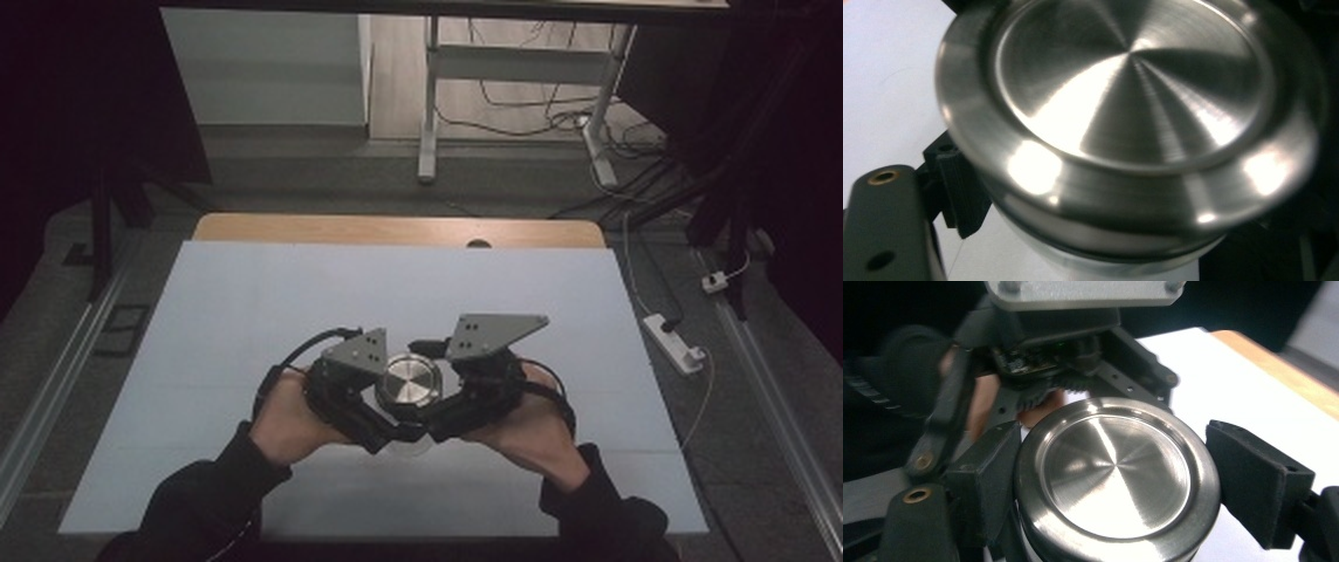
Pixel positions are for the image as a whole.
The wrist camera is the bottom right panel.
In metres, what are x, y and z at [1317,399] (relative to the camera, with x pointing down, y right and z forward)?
(-0.037, 0.395, 0.440)

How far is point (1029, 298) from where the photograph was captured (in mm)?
67

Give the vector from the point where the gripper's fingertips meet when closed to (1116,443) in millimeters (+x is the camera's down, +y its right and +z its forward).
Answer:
(1, 0, -27)

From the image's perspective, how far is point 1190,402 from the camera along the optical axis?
1.348ft

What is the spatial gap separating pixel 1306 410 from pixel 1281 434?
83 mm

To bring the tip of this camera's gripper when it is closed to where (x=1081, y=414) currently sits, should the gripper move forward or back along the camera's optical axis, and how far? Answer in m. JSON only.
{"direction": "back", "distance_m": 0.022}

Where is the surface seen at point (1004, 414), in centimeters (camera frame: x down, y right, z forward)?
(-0.3, -3.7, 10.8)

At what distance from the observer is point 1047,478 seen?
0.252 feet

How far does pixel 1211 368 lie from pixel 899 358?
46.9 cm

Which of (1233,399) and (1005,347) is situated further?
(1233,399)

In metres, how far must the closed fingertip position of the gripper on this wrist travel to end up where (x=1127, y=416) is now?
0.023

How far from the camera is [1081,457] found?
82 millimetres

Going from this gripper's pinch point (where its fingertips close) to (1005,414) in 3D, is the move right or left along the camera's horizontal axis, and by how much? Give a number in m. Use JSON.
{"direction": "left", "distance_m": 0.045}

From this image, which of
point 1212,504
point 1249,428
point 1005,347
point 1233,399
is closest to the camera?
point 1212,504

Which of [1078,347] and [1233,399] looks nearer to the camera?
[1078,347]

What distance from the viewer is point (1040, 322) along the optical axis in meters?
0.088

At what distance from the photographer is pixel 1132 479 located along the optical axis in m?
0.078

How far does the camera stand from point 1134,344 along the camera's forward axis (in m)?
0.133

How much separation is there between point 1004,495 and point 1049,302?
57mm

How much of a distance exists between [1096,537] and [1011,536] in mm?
31

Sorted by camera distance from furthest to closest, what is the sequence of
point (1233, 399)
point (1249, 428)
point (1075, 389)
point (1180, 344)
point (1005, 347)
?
point (1180, 344) > point (1233, 399) > point (1249, 428) > point (1075, 389) > point (1005, 347)

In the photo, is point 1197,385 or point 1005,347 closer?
point 1005,347

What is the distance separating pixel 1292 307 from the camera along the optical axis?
1.408 meters

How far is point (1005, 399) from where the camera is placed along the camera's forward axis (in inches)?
4.35

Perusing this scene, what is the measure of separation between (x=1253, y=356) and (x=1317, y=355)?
4.900ft

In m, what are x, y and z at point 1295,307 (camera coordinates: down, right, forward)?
(-0.638, 1.147, 1.416)

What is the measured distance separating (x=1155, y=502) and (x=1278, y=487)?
0.105 feet
